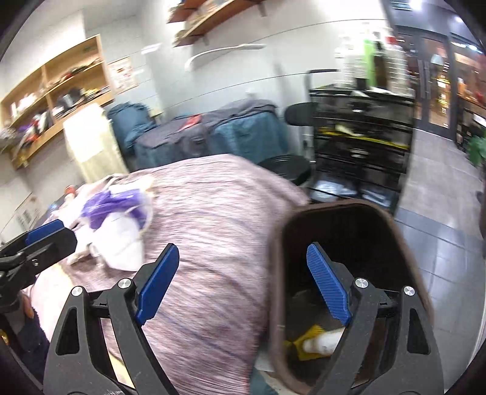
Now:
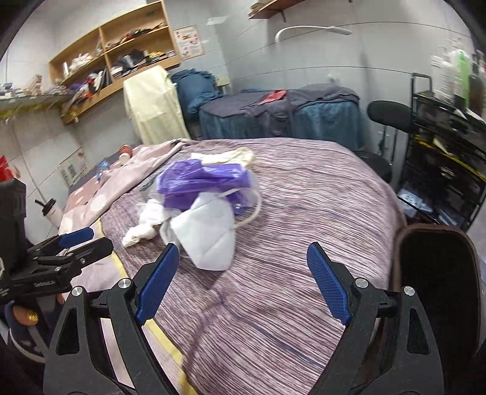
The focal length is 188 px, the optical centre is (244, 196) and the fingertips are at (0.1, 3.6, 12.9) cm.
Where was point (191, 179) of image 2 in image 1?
[102, 204]
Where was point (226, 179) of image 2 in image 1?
[124, 200]
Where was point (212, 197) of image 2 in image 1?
[119, 215]
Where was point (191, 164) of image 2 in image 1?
[104, 193]
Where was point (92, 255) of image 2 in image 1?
[47, 256]
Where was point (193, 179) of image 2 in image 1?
[103, 204]
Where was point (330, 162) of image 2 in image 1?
[212, 172]
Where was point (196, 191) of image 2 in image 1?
[106, 212]
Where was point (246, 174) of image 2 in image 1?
[137, 194]
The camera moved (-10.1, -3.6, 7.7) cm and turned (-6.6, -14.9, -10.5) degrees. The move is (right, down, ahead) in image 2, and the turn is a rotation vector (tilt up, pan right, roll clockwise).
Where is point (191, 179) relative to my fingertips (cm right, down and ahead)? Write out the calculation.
Match in image 1: (102, 204)
Lens distortion: too large to triangulate
Depth ~ 22.8 cm
Right of the camera ~ -6.6 cm
Down from the camera ~ -2.1 cm
Offset = (right, down, depth) - fingertips = (-6.6, -2.1, 22.8) - (0.1, 3.6, 12.9) = (-6.7, -5.7, 9.9) cm
Would the fingertips close on that exact spot? no
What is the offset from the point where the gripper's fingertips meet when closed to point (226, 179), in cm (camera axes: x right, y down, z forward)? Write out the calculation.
Match in image 1: (124, 200)
Lens distortion: too large to triangulate
Depth ~ 23.8 cm
Right of the camera = (x - centre x) * depth / focal length = (226 - 244) * 23.8 / 188 = -2.3 cm
Down from the camera = (y - centre y) * depth / focal length = (179 - 196) * 23.8 / 188 = -2.2 cm
Offset = (right, down, depth) - fingertips = (-2.3, -2.2, 23.8) - (0.1, 3.6, 12.9) = (-2.4, -5.8, 10.9) cm
Would the fingertips close on that exact spot? no
